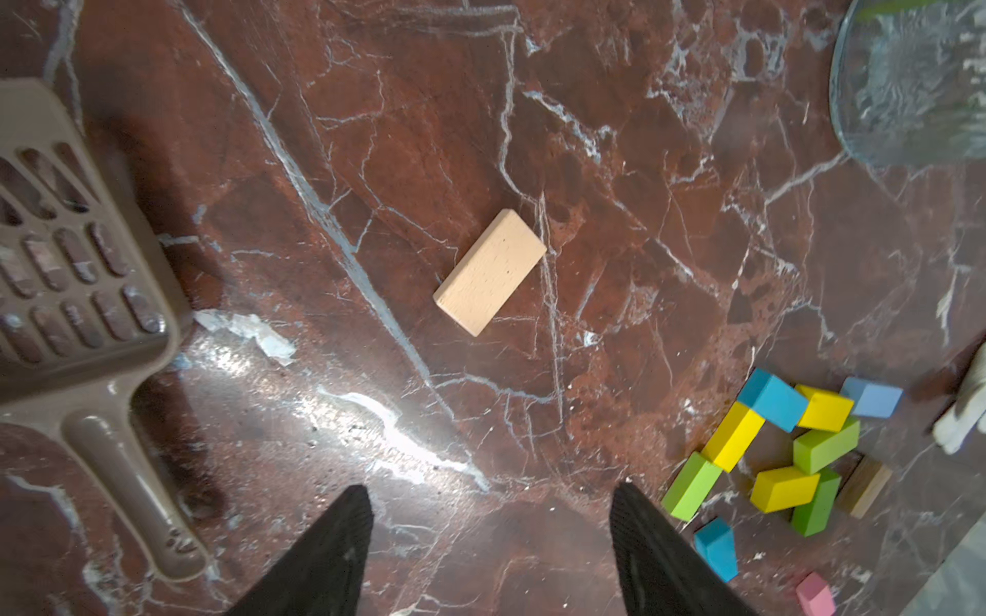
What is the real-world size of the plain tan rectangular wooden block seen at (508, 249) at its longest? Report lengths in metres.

0.059 m

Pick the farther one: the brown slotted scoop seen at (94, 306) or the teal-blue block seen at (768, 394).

the teal-blue block

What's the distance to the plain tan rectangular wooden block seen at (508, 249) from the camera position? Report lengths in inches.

7.0 in

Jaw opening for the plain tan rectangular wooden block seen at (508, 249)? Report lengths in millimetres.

31 mm

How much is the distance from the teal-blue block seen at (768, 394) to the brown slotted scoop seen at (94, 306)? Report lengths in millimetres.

409 mm

